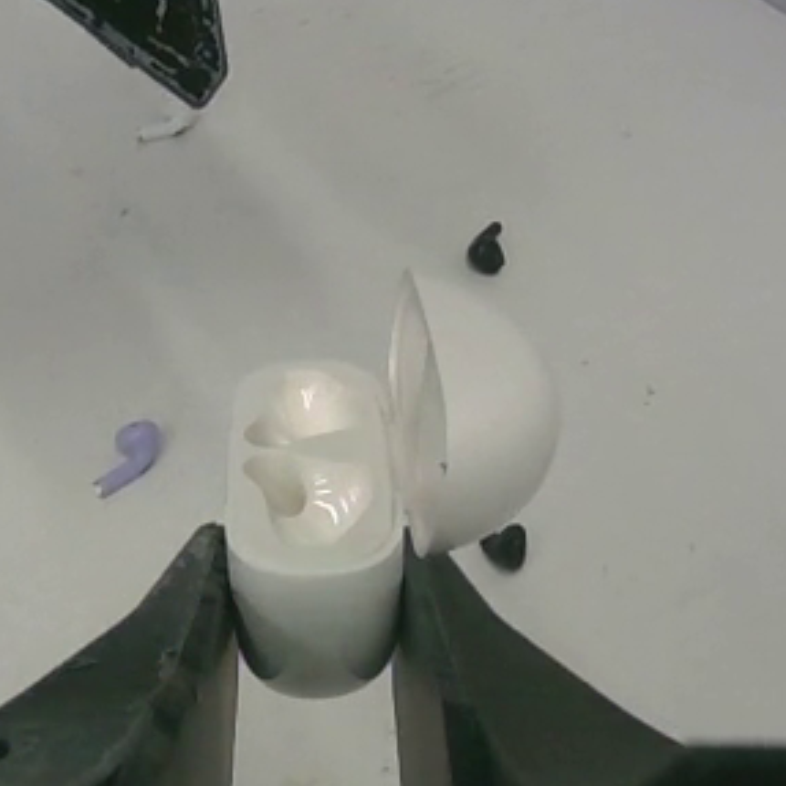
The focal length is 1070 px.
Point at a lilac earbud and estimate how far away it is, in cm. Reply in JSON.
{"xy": [141, 439], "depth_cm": 38.0}
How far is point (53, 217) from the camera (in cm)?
46.2
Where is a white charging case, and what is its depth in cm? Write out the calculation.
Position in the image: (346, 461)
Opposite edges: (238, 610), (497, 313)
Apparent size = √((497 − 238)² + (610 − 313)²) = 394 px
True size ≈ 4.5 cm
Distance from the camera = focal length × true size / apparent size = 1070 × 4.5 / 394 = 12.2 cm
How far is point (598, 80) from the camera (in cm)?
57.0
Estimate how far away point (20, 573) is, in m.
0.350
